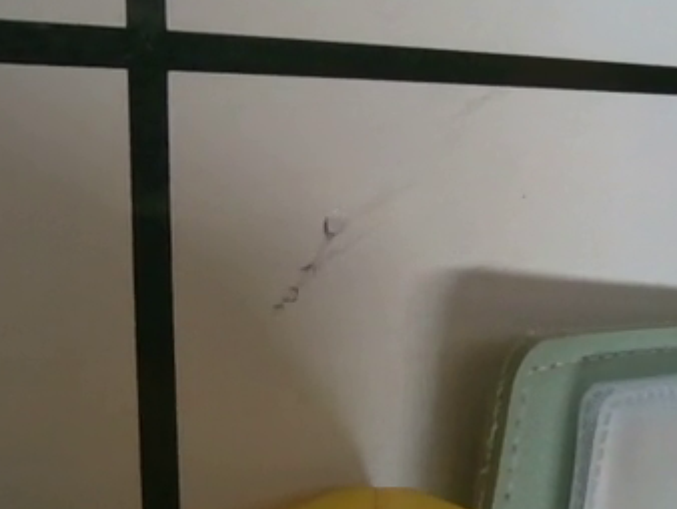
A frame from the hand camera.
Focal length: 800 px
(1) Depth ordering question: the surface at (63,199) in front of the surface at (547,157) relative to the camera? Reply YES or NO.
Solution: YES
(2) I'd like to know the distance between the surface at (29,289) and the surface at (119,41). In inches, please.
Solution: about 1.0 inches
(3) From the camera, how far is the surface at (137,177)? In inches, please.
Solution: about 3.1 inches
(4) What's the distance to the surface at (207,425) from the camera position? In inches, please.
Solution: about 3.3 inches
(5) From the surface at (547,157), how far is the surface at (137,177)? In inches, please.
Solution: about 2.0 inches
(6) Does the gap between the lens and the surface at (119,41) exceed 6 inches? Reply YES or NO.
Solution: NO
